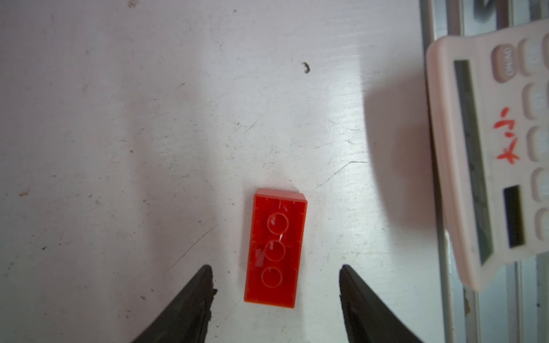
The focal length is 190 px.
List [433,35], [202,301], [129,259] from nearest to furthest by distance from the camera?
[202,301], [433,35], [129,259]

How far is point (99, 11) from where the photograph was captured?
0.421 ft

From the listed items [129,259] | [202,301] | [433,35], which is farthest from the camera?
[129,259]

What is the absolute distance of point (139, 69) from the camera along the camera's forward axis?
0.429ft

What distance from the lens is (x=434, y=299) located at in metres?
0.14

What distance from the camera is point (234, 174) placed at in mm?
135

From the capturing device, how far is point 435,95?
88mm

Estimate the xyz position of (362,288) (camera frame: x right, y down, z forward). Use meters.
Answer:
(0.034, 0.044, 0.076)

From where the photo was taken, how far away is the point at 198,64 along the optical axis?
0.422ft

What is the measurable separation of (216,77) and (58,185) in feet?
0.45

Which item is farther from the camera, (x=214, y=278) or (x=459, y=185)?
(x=214, y=278)

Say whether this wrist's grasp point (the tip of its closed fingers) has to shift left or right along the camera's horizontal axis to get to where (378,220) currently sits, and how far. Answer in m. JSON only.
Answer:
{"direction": "right", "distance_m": 0.072}

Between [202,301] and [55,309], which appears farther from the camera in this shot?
[55,309]

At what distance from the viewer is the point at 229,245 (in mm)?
140

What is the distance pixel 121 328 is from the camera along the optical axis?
14.9 centimetres

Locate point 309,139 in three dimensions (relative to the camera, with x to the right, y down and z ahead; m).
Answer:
(0.023, -0.019, 0.131)

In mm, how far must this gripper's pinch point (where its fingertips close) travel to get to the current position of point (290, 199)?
39

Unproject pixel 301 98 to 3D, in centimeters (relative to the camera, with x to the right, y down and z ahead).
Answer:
(1.7, -4.4, 12.9)

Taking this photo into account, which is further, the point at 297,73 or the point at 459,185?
the point at 297,73

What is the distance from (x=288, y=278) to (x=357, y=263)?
55 millimetres

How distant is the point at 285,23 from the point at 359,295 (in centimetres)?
14.5

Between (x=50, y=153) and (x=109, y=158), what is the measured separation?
44 mm

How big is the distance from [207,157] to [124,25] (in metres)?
0.10

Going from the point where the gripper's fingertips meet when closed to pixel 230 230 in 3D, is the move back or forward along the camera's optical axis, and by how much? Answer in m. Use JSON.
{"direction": "forward", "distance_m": 0.045}

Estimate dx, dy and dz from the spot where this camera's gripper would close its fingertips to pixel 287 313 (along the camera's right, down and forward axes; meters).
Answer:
(0.009, 0.050, 0.049)

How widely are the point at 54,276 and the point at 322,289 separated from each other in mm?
203

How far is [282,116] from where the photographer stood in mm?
130
